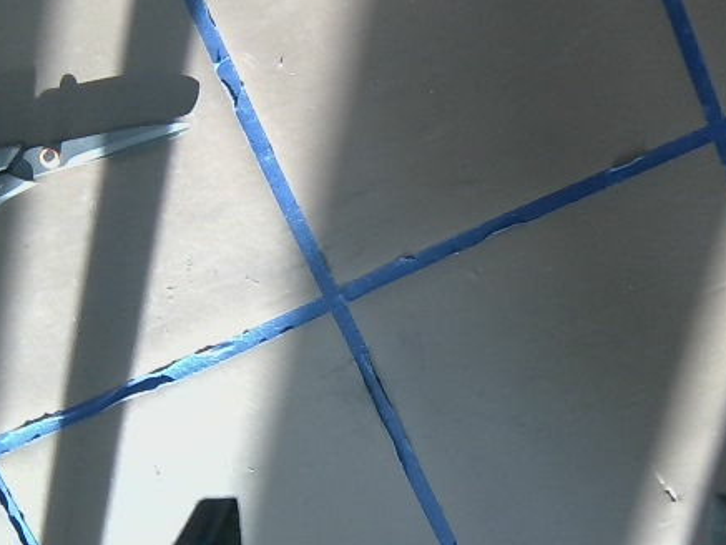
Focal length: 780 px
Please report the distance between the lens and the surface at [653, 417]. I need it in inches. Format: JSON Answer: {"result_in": 17.7}
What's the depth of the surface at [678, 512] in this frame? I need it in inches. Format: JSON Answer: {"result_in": 17.9}
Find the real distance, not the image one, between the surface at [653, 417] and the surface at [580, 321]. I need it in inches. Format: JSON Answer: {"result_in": 2.9}
